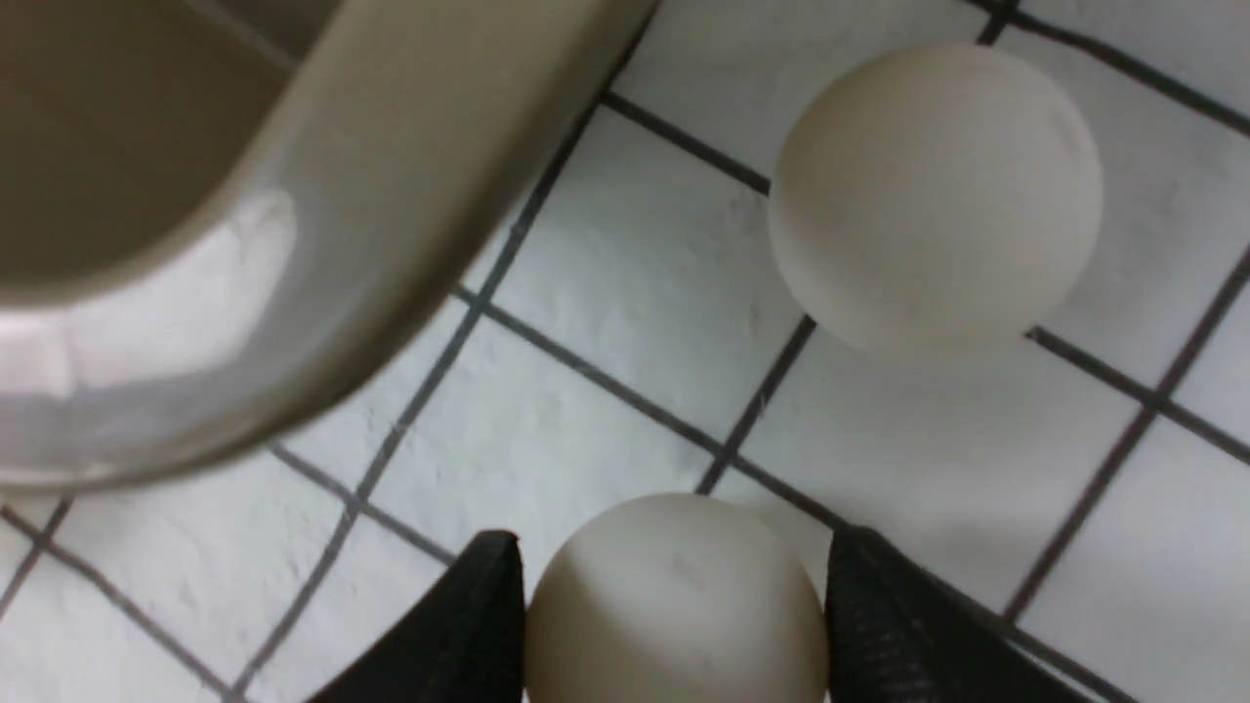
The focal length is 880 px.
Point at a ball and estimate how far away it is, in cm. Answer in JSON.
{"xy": [675, 618], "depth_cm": 9.7}
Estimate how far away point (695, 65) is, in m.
0.136
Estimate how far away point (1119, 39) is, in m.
0.127
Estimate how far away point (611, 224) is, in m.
0.138
